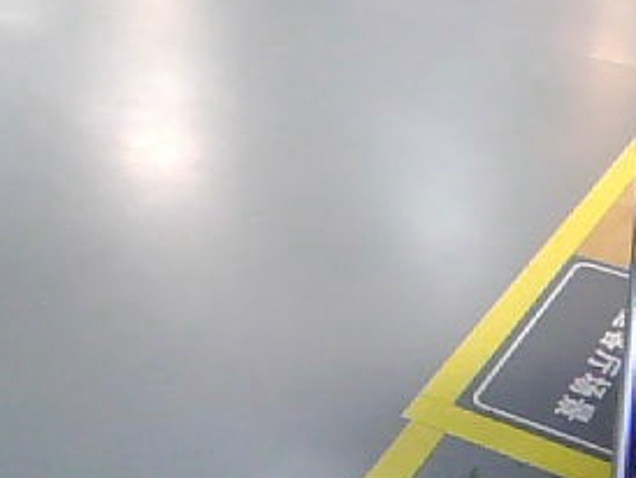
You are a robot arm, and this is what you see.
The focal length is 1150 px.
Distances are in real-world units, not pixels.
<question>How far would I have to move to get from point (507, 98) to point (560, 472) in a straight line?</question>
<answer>1.12 meters</answer>
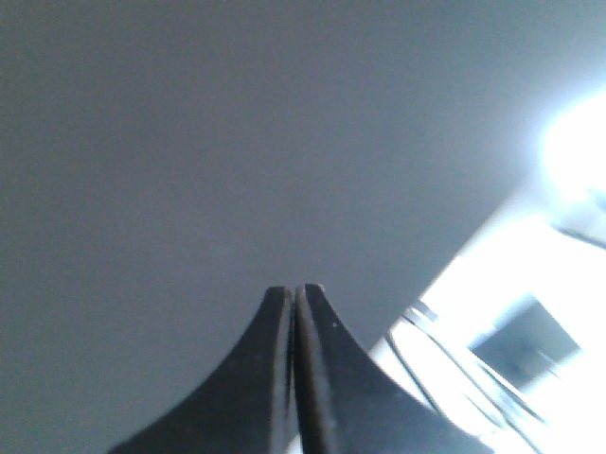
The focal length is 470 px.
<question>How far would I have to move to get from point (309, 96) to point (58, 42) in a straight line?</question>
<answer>0.15 meters</answer>
